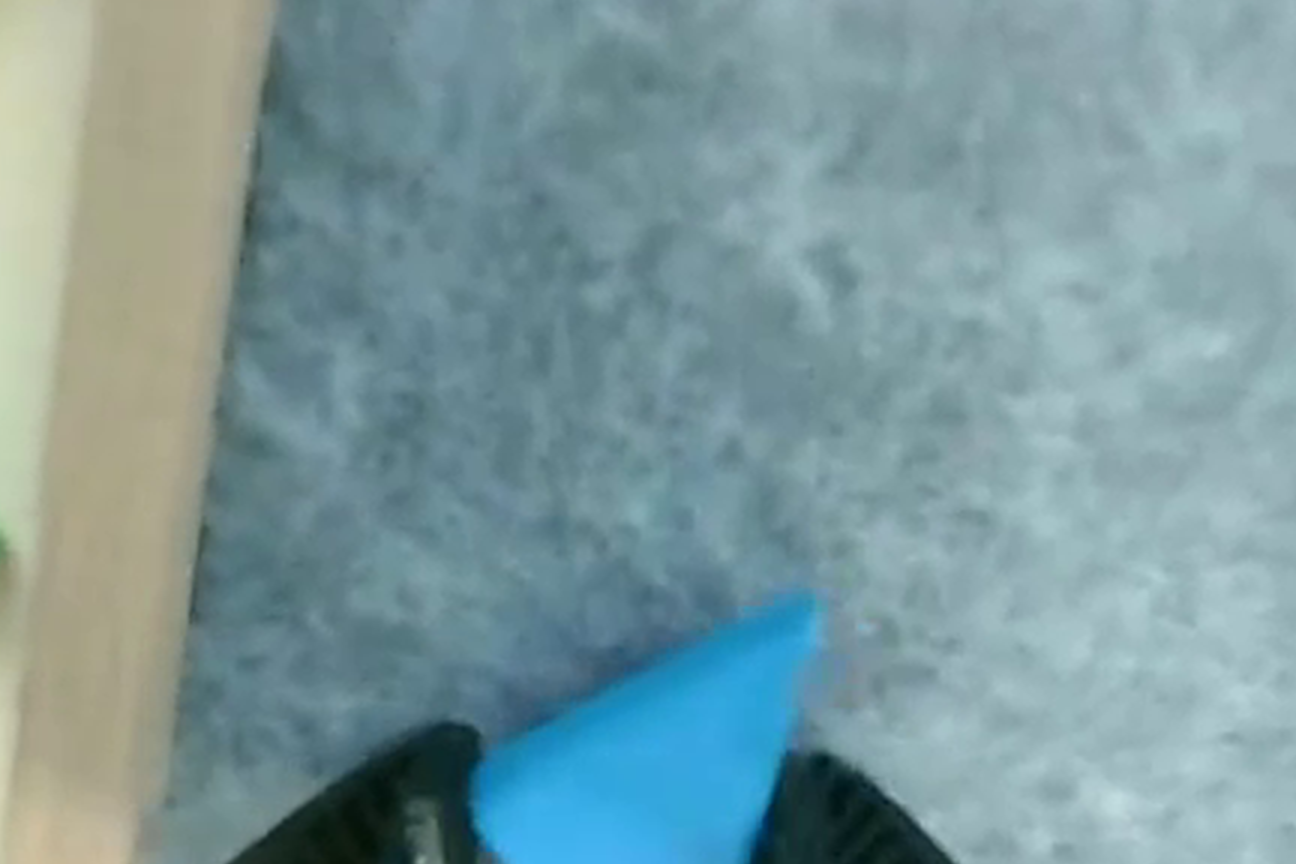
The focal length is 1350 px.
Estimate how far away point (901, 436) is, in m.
0.11
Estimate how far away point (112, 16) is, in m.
0.09
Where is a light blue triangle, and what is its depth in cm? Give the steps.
Position in the image: (619, 814)
Edges: (484, 759), (754, 840)
Span in the image = √((754 − 484)² + (840 − 759)²) = 282 px
Real span ≈ 2.3 cm
Distance = focal length × real span / span in the image = 1350 × 2.3 / 282 = 11.0 cm
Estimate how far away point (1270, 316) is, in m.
0.11
